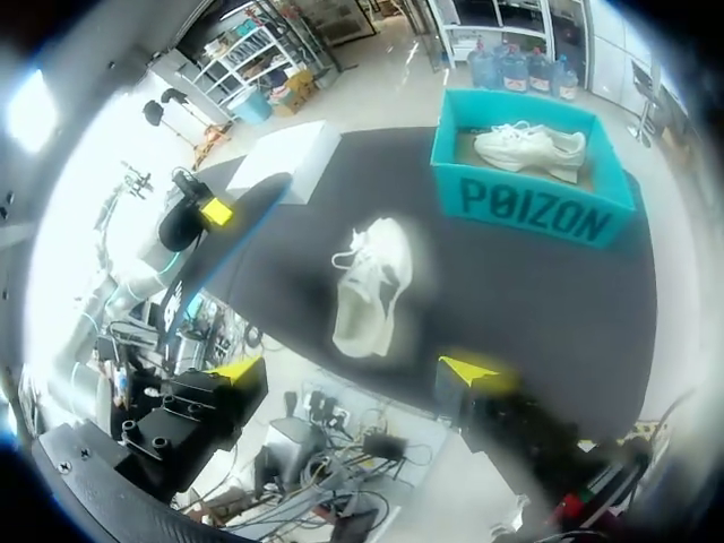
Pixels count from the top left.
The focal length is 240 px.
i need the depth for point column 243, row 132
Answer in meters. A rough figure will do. 3.28 meters
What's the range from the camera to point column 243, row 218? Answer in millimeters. 240 millimeters
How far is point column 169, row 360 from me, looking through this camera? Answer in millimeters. 1527 millimeters
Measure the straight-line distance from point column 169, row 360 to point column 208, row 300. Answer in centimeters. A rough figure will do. 69 centimeters
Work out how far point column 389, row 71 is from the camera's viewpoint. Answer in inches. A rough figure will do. 84 inches
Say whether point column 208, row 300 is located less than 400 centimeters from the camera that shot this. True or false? true
